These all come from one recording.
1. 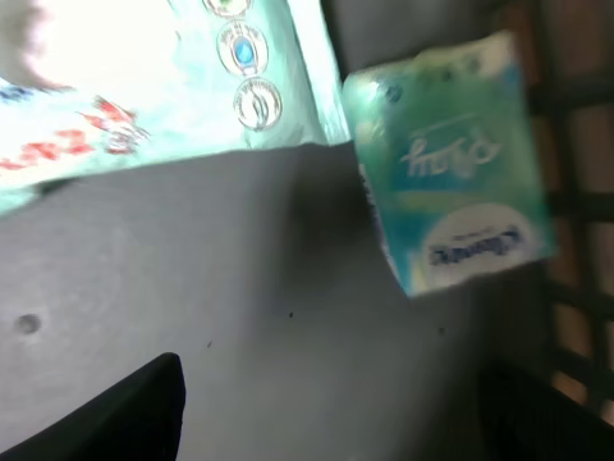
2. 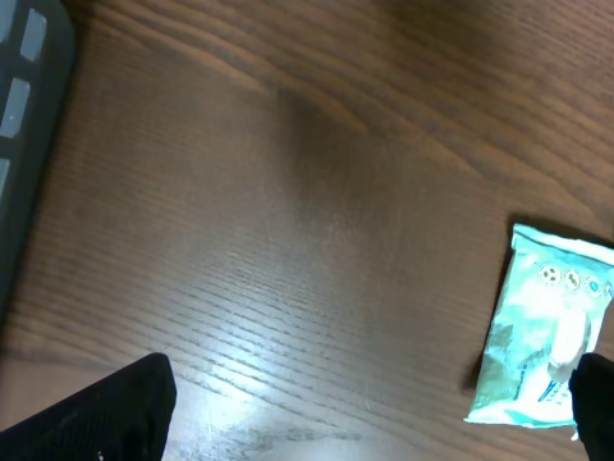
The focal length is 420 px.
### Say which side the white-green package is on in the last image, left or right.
right

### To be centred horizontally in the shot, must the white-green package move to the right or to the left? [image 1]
left

